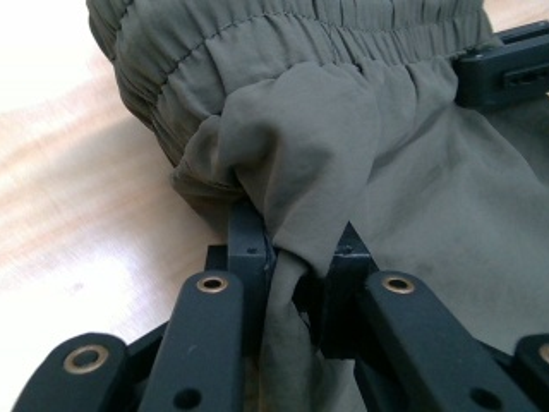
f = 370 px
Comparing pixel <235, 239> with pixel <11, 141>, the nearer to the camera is pixel <235, 239>.
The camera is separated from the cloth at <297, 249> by 8 cm.
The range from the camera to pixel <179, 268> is 13 cm.
